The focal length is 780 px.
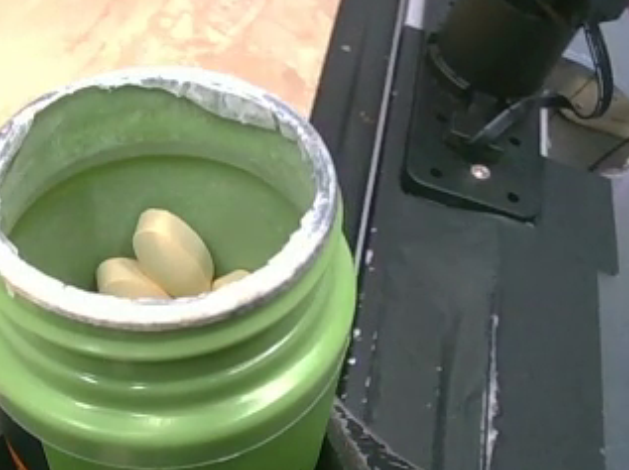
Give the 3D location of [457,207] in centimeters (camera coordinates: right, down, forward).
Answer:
(6.9, -1.3, 39.3)

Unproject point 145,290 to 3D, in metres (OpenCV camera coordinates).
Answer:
(-0.024, 0.008, 0.107)

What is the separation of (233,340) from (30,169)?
3.4cm

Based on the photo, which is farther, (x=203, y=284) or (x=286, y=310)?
(x=203, y=284)

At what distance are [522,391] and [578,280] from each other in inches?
2.95

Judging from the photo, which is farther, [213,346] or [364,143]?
[364,143]

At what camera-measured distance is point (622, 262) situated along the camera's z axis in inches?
15.75

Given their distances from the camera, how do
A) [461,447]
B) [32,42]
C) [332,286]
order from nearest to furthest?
[332,286]
[461,447]
[32,42]

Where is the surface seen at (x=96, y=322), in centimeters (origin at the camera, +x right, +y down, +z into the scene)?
(-2.1, 0.8, 7.1)

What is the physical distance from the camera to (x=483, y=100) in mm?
425

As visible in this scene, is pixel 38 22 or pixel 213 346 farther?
pixel 38 22

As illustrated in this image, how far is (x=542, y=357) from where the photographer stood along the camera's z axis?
0.350 m

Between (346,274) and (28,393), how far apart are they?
3.9 cm

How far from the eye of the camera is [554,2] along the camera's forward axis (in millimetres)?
365

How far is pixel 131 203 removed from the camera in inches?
4.22

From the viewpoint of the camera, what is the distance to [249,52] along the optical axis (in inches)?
16.73

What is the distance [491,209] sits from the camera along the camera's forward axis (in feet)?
1.288

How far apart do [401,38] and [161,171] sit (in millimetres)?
381

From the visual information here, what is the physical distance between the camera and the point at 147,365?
7.6cm

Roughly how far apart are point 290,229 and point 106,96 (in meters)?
0.029

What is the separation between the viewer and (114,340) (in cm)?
7.4

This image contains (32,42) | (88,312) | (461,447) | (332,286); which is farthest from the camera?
(32,42)

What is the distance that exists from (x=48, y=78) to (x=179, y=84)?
0.995 ft
